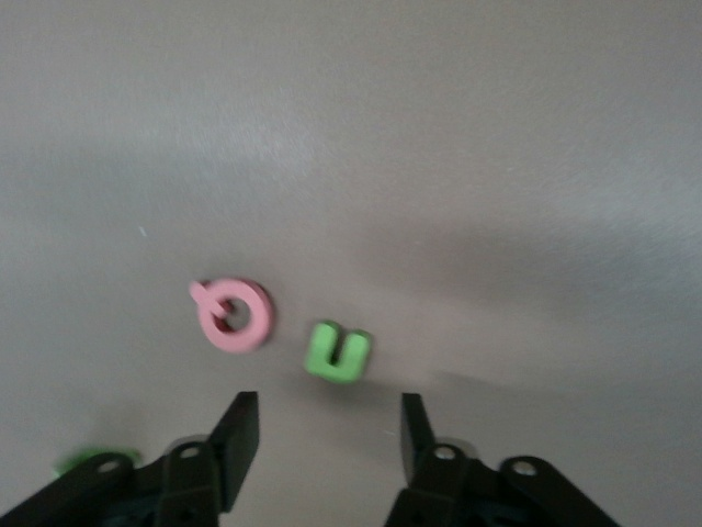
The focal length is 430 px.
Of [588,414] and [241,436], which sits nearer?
[241,436]

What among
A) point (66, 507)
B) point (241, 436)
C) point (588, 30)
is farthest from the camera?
point (588, 30)

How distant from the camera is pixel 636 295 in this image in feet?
0.56

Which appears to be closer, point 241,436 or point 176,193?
point 241,436

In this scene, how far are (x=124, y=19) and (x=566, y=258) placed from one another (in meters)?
0.21

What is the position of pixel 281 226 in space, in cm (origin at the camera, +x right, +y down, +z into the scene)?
(-3.2, -1.8, 18.8)

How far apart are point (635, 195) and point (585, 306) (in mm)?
48

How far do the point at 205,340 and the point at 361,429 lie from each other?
84mm

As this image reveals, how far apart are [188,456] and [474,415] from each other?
0.407 ft

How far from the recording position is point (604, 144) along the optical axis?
6.50 inches

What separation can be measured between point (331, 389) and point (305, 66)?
141mm

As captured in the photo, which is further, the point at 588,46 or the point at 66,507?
the point at 588,46

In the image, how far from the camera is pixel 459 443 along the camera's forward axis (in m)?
0.19

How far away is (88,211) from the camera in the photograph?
0.655 feet

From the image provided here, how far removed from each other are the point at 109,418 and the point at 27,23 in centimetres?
18.9

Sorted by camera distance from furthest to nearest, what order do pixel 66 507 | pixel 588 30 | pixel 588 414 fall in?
pixel 588 414
pixel 588 30
pixel 66 507

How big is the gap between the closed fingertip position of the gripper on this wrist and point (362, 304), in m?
0.05

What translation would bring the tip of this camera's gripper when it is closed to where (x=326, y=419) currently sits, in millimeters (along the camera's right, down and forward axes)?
(-3, 8, 34)

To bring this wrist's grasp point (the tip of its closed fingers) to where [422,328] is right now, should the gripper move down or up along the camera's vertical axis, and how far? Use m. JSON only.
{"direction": "up", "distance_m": 0.036}

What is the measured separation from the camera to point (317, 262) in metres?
0.19

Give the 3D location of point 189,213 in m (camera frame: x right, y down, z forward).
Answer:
(-0.075, -0.025, 0.193)

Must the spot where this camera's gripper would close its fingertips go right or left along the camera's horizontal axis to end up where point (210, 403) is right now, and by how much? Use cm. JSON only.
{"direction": "left", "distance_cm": 6.0}

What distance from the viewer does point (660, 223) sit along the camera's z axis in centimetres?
16.6

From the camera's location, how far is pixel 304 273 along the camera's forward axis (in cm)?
18.9

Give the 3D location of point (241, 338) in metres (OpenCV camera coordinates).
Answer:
(-0.050, 0.031, 0.190)

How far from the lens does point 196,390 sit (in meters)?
0.20

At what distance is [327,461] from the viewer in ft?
0.66
